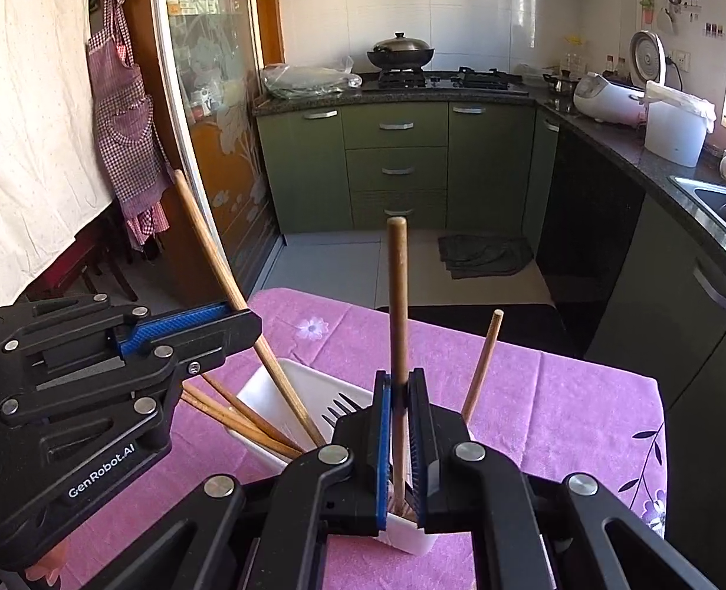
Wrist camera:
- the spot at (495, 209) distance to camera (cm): 170.7
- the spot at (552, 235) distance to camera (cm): 133.9
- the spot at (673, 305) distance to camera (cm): 57.4
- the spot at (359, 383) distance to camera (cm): 40.6
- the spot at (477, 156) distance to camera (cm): 153.1
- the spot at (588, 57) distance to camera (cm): 137.1
